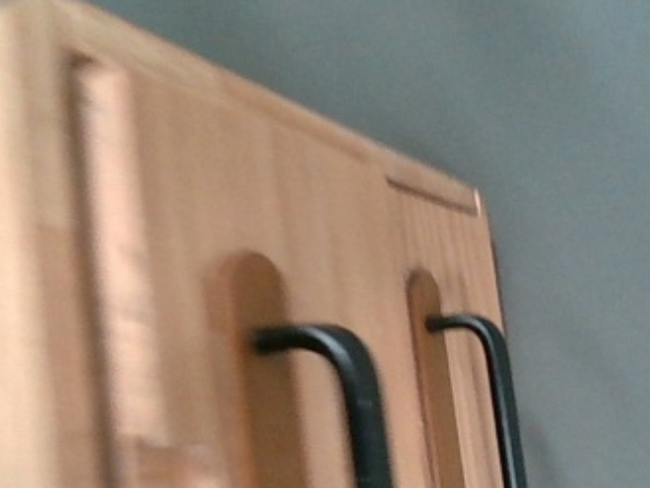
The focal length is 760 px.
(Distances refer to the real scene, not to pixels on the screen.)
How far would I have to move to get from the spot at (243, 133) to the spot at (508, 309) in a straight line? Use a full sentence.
The Euclidean distance from the spot at (243, 133) to the spot at (508, 309) measures 24.5 cm.
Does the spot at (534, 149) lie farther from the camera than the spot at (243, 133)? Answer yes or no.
Yes.
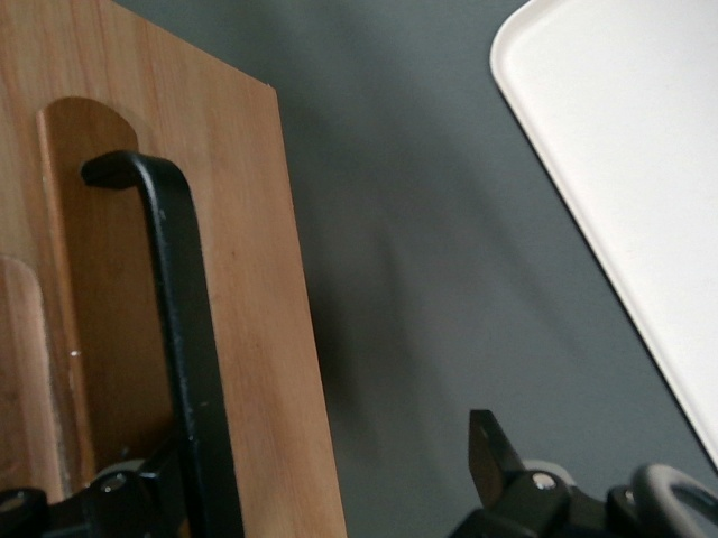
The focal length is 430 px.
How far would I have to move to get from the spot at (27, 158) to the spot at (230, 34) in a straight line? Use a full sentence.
The Euclidean distance from the spot at (27, 158) to the spot at (230, 34) measures 38.5 cm.
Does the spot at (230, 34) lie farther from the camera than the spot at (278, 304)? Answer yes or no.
Yes.
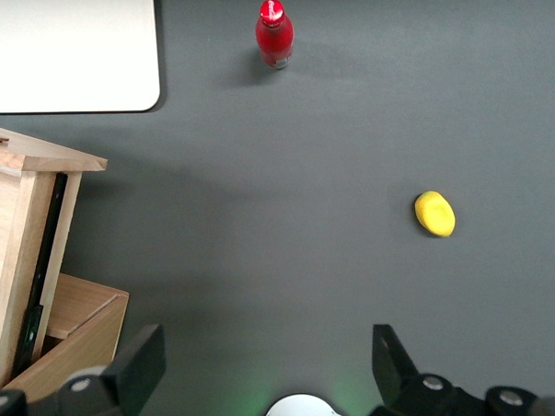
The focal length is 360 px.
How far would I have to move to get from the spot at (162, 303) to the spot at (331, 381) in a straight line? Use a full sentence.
The Euclidean distance from the spot at (162, 303) to the spot at (331, 381) measures 35.9 cm.
